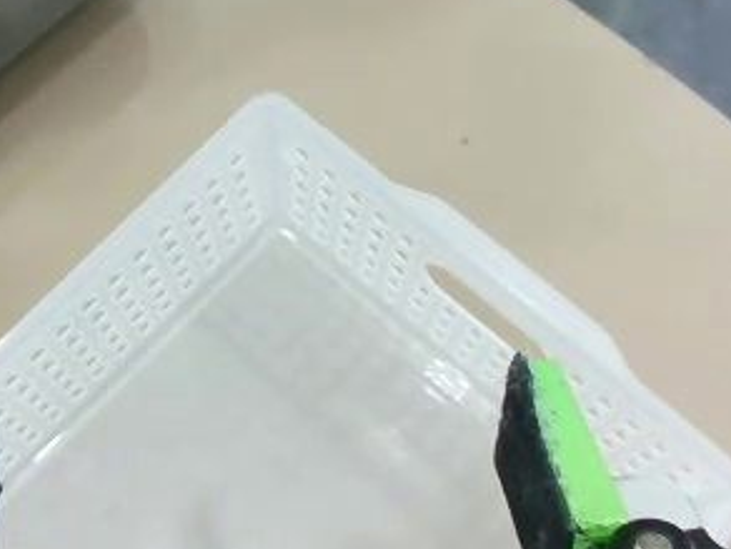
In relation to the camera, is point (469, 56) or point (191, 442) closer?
point (191, 442)

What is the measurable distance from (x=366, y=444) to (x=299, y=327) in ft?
0.175

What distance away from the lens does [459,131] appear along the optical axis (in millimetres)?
391

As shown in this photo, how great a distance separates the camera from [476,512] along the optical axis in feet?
1.098

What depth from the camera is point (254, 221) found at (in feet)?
1.164

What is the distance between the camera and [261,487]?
13.17 inches

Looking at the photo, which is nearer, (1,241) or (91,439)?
(91,439)

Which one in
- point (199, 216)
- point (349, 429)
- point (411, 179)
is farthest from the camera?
point (411, 179)

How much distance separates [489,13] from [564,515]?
0.345m

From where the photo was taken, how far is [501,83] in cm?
40.0

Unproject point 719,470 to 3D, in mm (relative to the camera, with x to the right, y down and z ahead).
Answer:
(113, 62, 271)

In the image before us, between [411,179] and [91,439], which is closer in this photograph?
[91,439]

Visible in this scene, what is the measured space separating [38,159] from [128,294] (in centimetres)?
10.4

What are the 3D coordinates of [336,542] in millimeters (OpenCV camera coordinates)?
(-9, 99, 329)

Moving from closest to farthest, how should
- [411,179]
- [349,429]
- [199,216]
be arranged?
[199,216] < [349,429] < [411,179]

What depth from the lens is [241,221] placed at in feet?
1.137

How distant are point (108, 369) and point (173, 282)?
0.043 meters

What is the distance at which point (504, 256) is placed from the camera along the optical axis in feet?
0.961

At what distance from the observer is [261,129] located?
1.009ft

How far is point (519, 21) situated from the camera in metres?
0.413

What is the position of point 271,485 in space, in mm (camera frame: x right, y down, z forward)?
(-34, 79, 335)

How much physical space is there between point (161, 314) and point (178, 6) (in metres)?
0.156

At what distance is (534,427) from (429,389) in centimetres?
23.1
